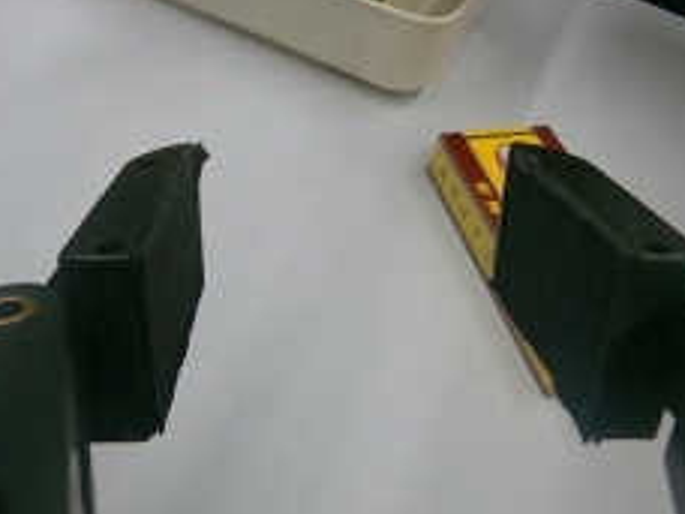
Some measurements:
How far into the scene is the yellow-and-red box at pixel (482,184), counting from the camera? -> 28.0cm.
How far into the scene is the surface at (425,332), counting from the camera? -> 25.5cm.
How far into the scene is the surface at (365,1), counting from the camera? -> 30.0cm.
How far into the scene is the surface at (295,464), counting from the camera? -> 21.3cm.
